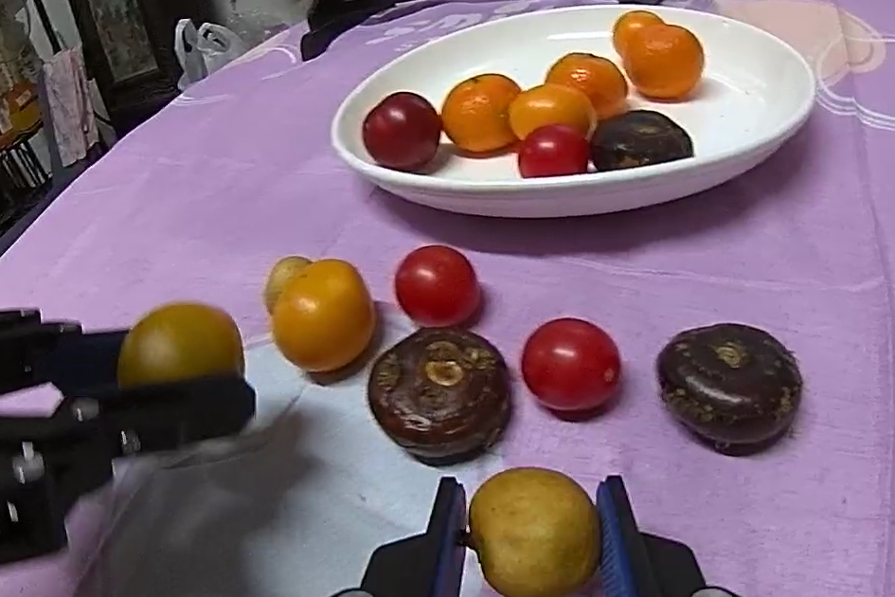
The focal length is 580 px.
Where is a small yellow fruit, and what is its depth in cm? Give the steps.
Position in the image: (534, 531)
Edges: (478, 554), (596, 511)
Apparent span = √((596 − 478)² + (554 − 511)²) = 126 px
Actual span ≈ 2.4 cm
Depth = focal length × actual span / apparent span = 580 × 2.4 / 126 = 11.0 cm
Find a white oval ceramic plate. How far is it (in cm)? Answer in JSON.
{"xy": [756, 94], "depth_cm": 28.5}
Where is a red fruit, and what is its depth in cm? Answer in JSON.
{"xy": [402, 129], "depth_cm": 25.2}
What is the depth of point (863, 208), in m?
0.216
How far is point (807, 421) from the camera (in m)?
0.158
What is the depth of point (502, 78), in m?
0.265
